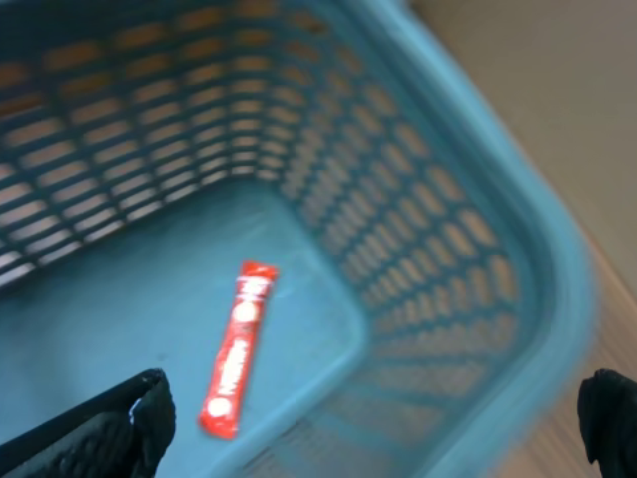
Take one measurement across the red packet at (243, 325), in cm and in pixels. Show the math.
Physical size ≈ 15.4 cm
Edge pixels: (215, 434), (260, 263)
Size in pixels = √((260 - 215)² + (434 - 263)²) = 177 px
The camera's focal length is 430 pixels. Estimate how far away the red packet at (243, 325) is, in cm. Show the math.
Depth = focal length · physical size / size in pixels = 430 · 15.4 / 177 = 37.4 cm
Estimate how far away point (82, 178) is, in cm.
30.8
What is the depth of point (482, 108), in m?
0.228
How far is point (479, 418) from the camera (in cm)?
18.5
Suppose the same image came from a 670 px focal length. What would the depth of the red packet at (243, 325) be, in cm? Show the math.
Depth = focal length · physical size / size in pixels = 670 · 15.4 / 177 = 58.3 cm
